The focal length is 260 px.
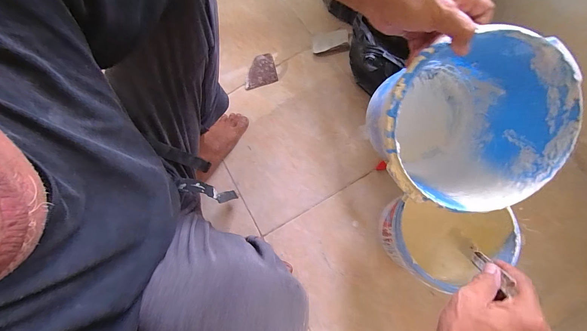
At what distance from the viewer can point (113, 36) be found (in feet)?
0.934

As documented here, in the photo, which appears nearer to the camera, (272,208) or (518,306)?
(518,306)

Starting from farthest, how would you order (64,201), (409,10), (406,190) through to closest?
(406,190), (409,10), (64,201)

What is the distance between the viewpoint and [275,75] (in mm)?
723

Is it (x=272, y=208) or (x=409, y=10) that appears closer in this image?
(x=409, y=10)

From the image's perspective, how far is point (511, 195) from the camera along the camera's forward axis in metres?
0.322

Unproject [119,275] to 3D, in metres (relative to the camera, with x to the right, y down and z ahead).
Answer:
(-0.169, 0.107, 0.254)

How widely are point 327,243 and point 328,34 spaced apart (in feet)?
1.835

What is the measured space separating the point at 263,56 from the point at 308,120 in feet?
0.688

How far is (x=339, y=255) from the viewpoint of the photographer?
0.595 metres

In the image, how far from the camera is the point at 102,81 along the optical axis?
10.87 inches

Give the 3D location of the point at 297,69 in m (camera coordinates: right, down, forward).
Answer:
(0.010, -0.268, 0.734)

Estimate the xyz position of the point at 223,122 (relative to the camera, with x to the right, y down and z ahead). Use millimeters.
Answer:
(-187, -114, 702)

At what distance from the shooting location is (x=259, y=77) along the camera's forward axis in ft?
2.357

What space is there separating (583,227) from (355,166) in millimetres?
479

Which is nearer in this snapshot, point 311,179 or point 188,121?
point 188,121

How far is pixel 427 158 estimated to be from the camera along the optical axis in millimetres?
492

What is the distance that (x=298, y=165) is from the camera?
66.5 cm

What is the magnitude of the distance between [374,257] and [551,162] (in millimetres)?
367

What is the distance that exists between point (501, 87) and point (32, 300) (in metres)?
0.565

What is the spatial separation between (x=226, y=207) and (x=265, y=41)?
0.492 m

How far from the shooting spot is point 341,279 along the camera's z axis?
0.581 meters

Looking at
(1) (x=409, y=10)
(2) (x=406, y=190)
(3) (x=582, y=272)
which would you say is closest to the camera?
(1) (x=409, y=10)
